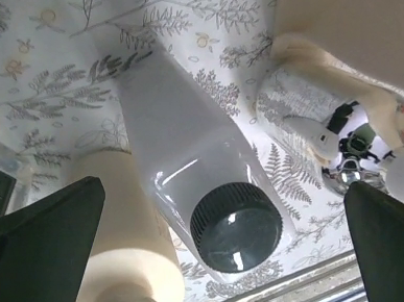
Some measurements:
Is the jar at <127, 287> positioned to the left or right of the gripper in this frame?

Left.

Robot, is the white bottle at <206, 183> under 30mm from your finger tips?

Yes.

